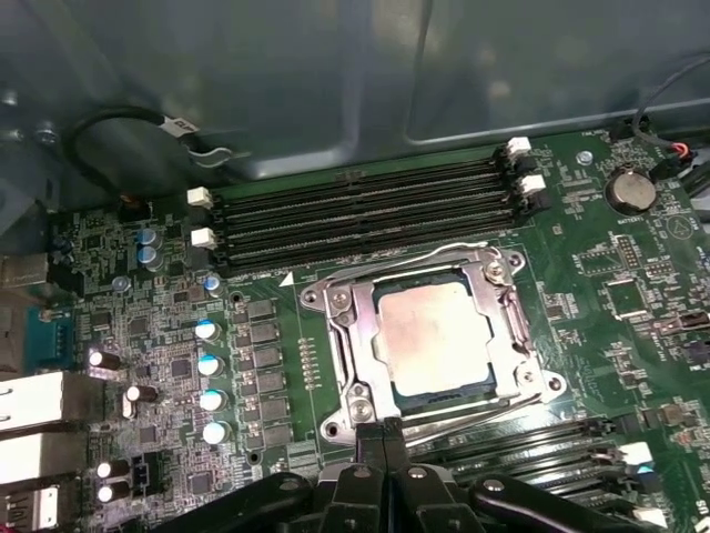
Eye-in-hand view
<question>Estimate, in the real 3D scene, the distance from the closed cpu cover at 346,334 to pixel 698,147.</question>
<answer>0.224 m</answer>
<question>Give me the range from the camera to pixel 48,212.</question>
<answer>0.202 m</answer>
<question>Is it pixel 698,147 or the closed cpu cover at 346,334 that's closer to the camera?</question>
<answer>the closed cpu cover at 346,334</answer>
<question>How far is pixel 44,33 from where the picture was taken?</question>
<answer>0.127 m</answer>
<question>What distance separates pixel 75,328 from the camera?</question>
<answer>0.188 m</answer>
